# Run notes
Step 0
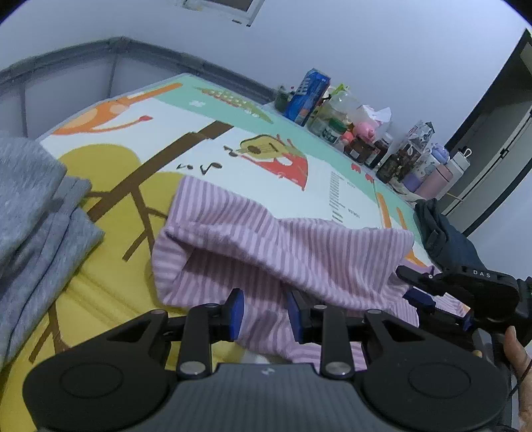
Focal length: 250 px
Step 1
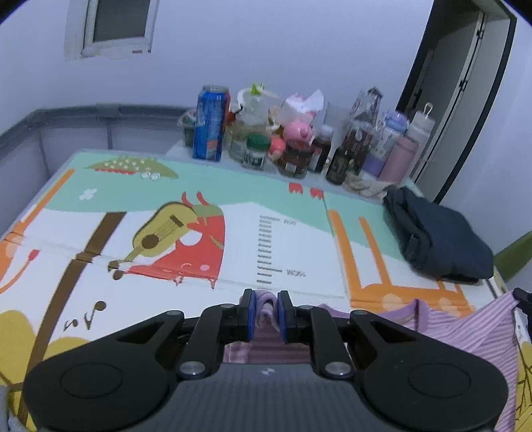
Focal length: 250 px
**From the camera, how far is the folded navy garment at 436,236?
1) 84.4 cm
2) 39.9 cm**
2)

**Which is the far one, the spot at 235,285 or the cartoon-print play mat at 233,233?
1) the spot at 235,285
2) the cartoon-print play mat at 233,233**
2)

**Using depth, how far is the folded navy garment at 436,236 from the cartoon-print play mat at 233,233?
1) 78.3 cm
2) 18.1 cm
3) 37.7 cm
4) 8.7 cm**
3)

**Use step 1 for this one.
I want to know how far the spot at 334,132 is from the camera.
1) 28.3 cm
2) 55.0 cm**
2)

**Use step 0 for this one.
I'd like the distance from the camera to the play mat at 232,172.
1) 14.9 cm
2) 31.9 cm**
2)

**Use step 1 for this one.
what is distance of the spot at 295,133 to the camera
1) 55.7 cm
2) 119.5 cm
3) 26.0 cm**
1)

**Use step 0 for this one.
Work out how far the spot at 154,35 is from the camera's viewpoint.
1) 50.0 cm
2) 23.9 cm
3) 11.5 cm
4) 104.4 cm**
4)

